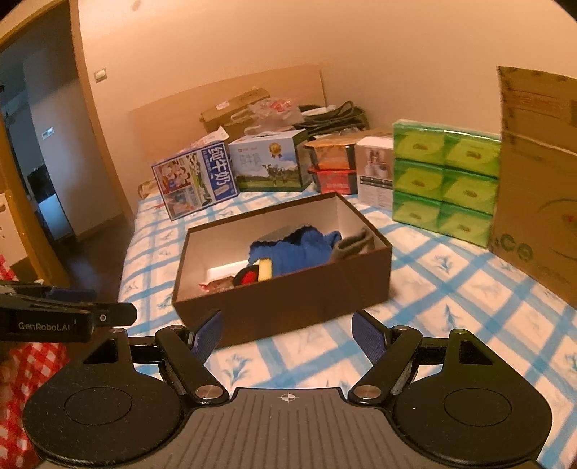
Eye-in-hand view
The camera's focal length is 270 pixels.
Work out how far point (410, 101) is from the camera's viewpoint.
approximately 109.7 cm
Is point (380, 258) further away from the camera than point (350, 150)? (yes/no)
no
Less than 200 cm between the lens and point (319, 117)? (yes/no)
yes
Work out how far point (70, 213) is from the camera's viewpoint.
approximately 230.3 cm
Which is closer to where the photo was taken from, point (158, 283) or point (305, 152)?
point (158, 283)
